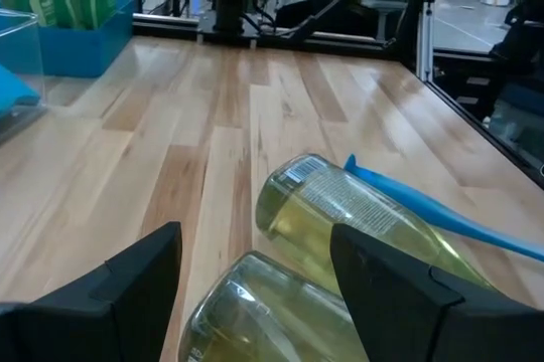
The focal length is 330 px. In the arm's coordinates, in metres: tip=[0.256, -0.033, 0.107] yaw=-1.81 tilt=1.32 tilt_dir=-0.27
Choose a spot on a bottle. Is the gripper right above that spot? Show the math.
Bottle: at (312, 197)
Spot straight below the gripper: (242, 335)
Offset right in the picture ≈ 0.046 m
Offset up in the picture ≈ 0.089 m
Picture right, in the arm's axes = (cos(yaw), sin(yaw)) = (cos(-1.81), sin(-1.81)) = (-0.237, -0.972)
Picture up, in the arm's axes = (-sin(yaw), cos(yaw)) = (0.972, -0.237)
Move = offset right × picture right + offset up × picture up = 0.046 × (-0.237, -0.972) + 0.089 × (0.972, -0.237) = (0.076, -0.066) m
New position = tip + move = (0.256, -0.033) + (0.076, -0.066) = (0.332, -0.099) m
Distance to move = √(0.076² + (-0.066)²) = 0.101 m
Lined up (within 0.02 m)? 0.101 ≥ 0.02, so no
